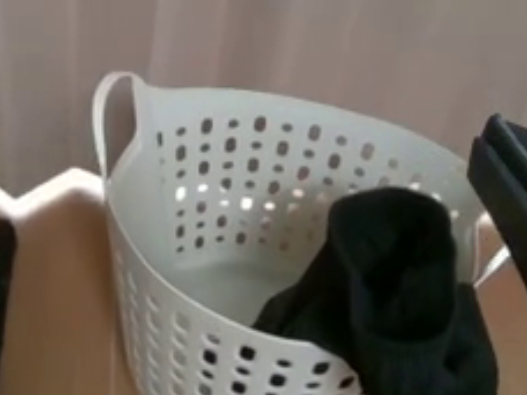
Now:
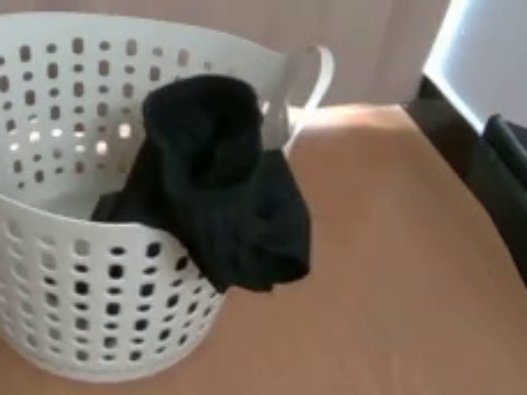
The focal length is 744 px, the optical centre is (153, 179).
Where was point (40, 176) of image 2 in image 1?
[200, 242]
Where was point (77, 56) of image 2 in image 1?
[257, 134]
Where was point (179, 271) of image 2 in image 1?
[341, 389]
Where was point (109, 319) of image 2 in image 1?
out of view
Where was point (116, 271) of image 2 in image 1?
[278, 380]
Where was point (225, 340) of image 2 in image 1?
out of view
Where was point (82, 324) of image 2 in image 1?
out of view
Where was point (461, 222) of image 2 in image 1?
out of view
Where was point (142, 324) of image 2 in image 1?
out of view
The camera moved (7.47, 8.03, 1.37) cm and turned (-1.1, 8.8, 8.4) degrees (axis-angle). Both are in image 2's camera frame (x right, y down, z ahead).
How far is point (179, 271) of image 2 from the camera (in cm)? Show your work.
Same point in image 1: (341, 389)
Lens distortion: small
Without the rotation = (341, 389) rotated by (1.1, -8.8, -8.4) degrees = (249, 347)
Parallax in y = 347 - 271 = 76 px
Pixels from centre = 347 - 179 = 168 px
Depth = (focal length × move down - pixels from centre × move ahead) / parallax = (744 × 8.03 - 168 × 1.37) / 76 = (5974.32 - 230.16) / 76 = 5744.16 / 76 = 75.6 cm
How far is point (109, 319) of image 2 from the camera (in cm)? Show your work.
Same point in image 1: out of view, so can't triangulate
Depth by eye ≈ 79.0 cm
